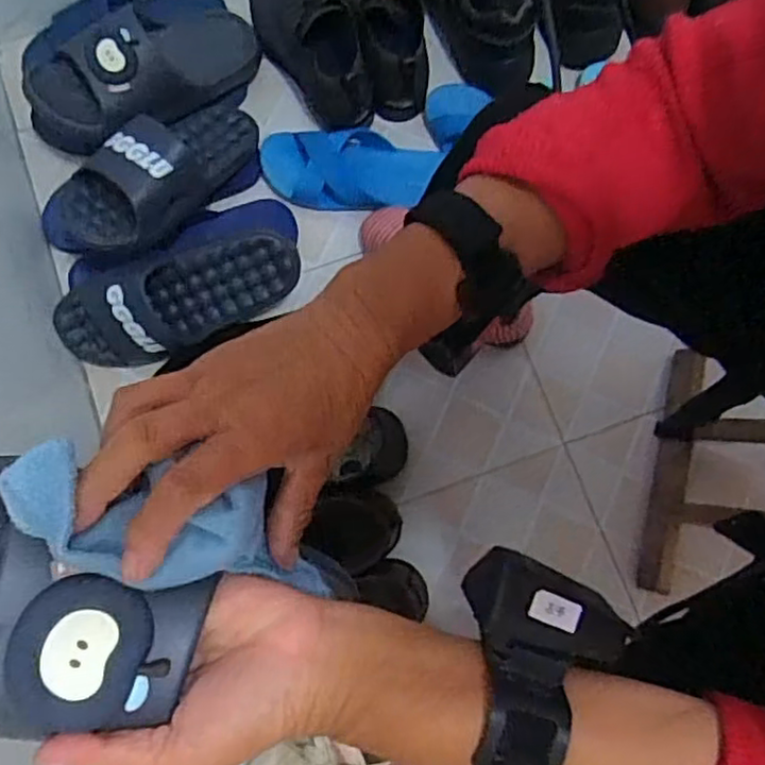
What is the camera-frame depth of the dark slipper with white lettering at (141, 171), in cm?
77.4
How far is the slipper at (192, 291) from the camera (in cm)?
77.0
